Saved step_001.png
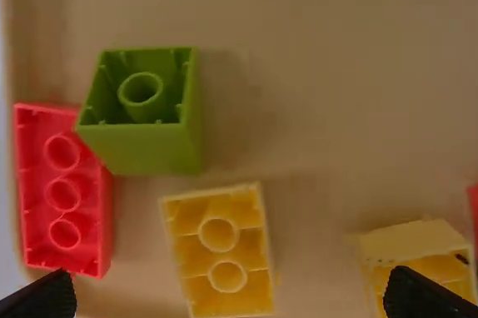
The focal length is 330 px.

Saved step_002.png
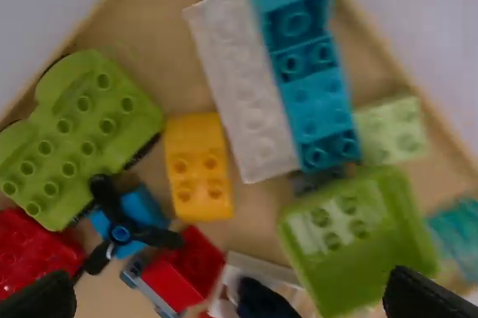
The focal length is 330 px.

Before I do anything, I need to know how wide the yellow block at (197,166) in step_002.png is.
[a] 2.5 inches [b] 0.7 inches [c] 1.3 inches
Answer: c
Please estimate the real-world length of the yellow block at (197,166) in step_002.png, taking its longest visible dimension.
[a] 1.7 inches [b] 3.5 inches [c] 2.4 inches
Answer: c
